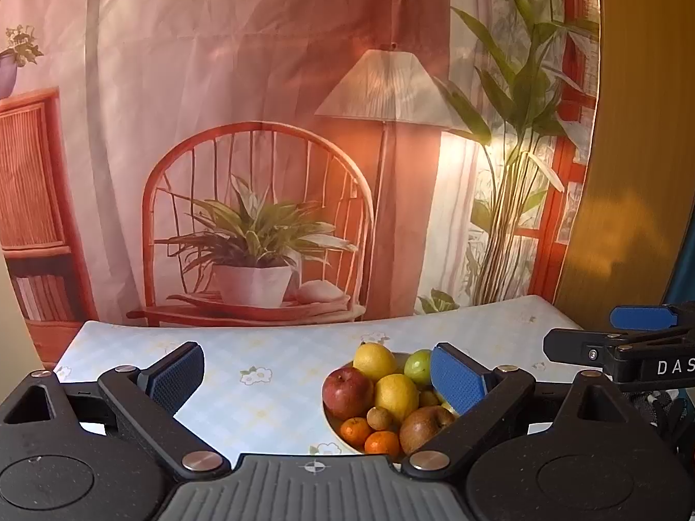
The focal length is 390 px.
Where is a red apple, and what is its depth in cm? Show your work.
Location: (348, 392)
Edge pixels: (328, 413), (365, 375)
Size in the image = sqrt((365 - 328)^2 + (413 - 375)^2) = 53 px
Physical size ≈ 6.0 cm
Depth = focal length * physical size / size in the image = 390 * 6.0 / 53 = 44.2 cm
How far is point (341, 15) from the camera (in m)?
0.516
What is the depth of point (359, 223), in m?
0.674
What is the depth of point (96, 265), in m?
0.631
